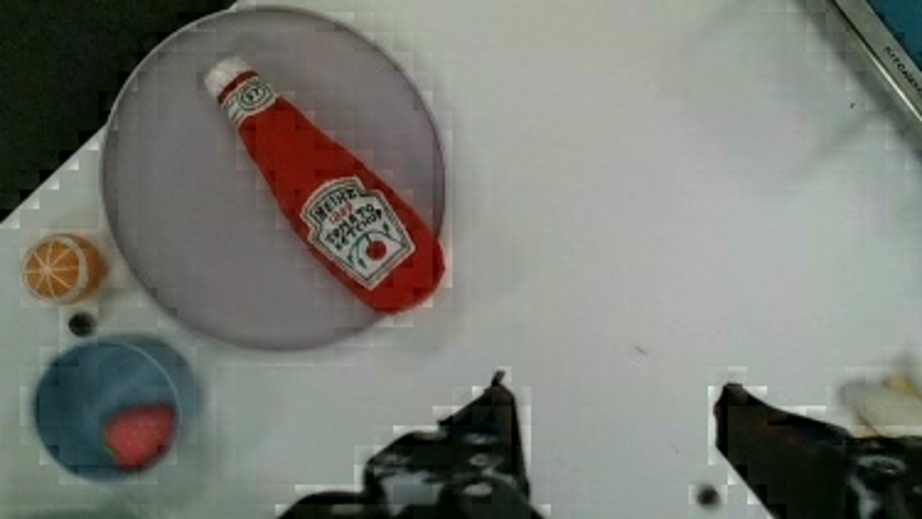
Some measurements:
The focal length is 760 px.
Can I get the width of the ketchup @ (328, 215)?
5.9 cm
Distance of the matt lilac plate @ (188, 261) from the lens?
54.1 cm
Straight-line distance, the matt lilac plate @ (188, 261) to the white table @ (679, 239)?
35.8 cm
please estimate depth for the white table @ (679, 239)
56.5 cm
